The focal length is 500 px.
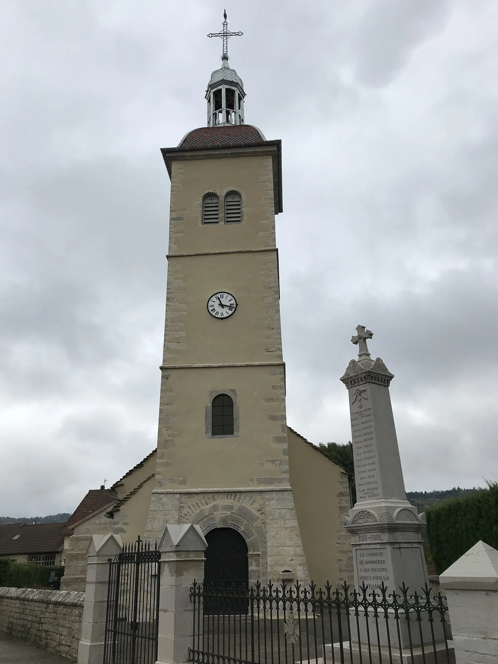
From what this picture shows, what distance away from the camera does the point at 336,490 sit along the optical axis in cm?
1480

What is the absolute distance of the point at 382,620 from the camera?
255 inches

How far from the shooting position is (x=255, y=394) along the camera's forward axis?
1447 centimetres

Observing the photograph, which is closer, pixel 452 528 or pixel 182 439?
pixel 452 528

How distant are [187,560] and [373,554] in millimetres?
2601

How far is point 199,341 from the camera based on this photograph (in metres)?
15.3

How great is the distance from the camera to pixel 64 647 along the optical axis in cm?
998

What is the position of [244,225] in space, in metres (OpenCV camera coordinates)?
(-0.17, -3.58, 16.84)

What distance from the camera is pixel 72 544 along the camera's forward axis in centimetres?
1669

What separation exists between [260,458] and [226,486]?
1.18 meters

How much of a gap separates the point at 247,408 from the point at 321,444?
73.4ft

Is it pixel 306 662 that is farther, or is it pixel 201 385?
pixel 201 385

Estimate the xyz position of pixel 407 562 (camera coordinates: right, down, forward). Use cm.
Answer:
(213, 311, 678)

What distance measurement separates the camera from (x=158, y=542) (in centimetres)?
1213

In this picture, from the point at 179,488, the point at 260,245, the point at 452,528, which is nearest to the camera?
the point at 452,528

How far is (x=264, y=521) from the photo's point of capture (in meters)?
12.9

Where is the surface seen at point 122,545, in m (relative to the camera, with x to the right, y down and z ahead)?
(-2.39, 4.01, 9.47)

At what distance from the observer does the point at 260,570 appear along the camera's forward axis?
40.4 feet

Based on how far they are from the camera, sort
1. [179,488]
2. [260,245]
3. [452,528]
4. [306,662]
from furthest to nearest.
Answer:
[260,245], [179,488], [452,528], [306,662]

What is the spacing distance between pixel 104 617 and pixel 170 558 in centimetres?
269

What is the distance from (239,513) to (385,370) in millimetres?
6894

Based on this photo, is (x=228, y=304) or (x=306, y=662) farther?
(x=228, y=304)

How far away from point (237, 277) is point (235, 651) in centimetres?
1101
